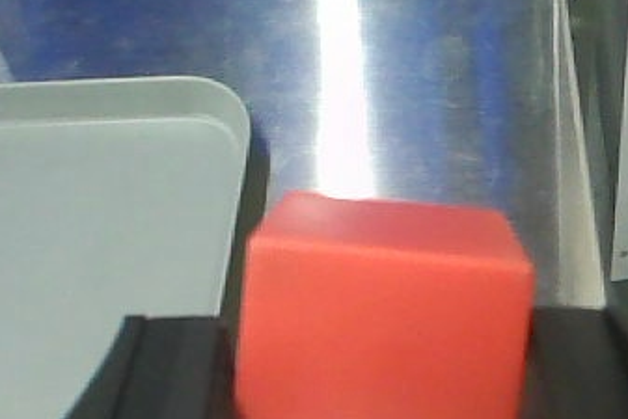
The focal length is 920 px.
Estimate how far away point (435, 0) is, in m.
0.415
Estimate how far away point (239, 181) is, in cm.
34.2
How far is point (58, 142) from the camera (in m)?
0.384
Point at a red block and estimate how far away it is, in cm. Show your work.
Position in the image: (386, 310)
Endpoints: (239, 346), (521, 377)
Apparent span = √((521 − 239)² + (377 − 346)²) = 284 px
True span ≈ 3.1 cm
Distance = focal length × true span / apparent span = 920 × 3.1 / 284 = 10.0 cm
